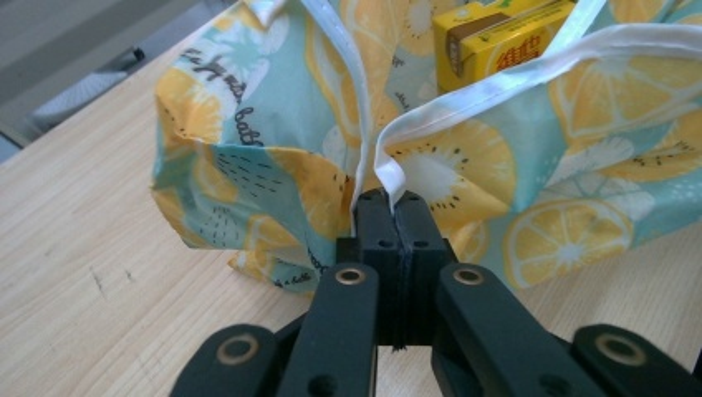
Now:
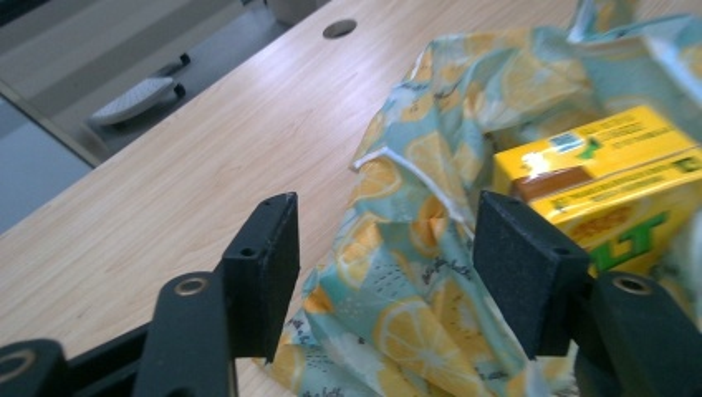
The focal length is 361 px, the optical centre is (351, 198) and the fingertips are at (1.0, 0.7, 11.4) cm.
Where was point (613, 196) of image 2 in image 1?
[526, 25]
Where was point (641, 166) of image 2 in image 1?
[544, 6]
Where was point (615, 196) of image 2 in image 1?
[527, 25]
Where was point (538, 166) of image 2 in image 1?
[468, 17]
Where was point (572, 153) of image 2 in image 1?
[494, 4]
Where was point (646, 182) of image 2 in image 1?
[549, 14]
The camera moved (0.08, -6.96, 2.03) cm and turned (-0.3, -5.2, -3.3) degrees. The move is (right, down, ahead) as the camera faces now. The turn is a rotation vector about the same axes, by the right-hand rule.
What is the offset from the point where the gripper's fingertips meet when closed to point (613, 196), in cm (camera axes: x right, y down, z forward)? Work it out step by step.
In image 1: (526, 25)
Lens distortion: small
Corrected for the turn = (526, 25) rotated by (0.3, 5.2, 3.3) degrees = (579, 26)
Parallax in y = 26 - 196 = -170 px
Pixels from centre = 26 - 198 = -172 px
Depth = (focal length * move down - pixels from centre * move ahead) / parallax = (361 * (-6.96) - (-172) * 2.03) / (-170) = (-2512.56 - (-349.16)) / (-170) = -2163.4 / (-170) = 12.7 cm
Right of the camera = (x - centre x) * depth / focal length = (613 - 351) * 12.7 / 361 = 9.2 cm
Down from the camera = (y - centre y) * depth / focal length = (196 - 198) * 12.7 / 361 = -0.1 cm
Offset = (right, down, depth) - fingertips = (9.2, -0.1, 12.7) - (1.0, 0.7, 11.4) = (8.2, -0.8, 1.3) cm
If I closed now, would that point be between the fingertips? no
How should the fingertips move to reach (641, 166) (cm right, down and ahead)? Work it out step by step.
In image 1: (544, 6)
Lens distortion: small
Corrected for the turn = (544, 6) rotated by (0.3, 5.2, 3.3) degrees = (601, 6)
Parallax in y = 6 - 166 = -160 px
Pixels from centre = 6 - 198 = -192 px
Depth = (focal length * move down - pixels from centre * move ahead) / parallax = (361 * (-6.96) - (-192) * 2.03) / (-160) = (-2512.56 - (-389.76)) / (-160) = -2122.8 / (-160) = 13.3 cm
Right of the camera = (x - centre x) * depth / focal length = (641 - 351) * 13.3 / 361 = 10.7 cm
Down from the camera = (y - centre y) * depth / focal length = (166 - 198) * 13.3 / 361 = -1.2 cm
Offset = (right, down, depth) - fingertips = (10.7, -1.2, 13.3) - (1.0, 0.7, 11.4) = (9.7, -1.9, 1.9) cm
If I closed now, would that point be between the fingertips? no
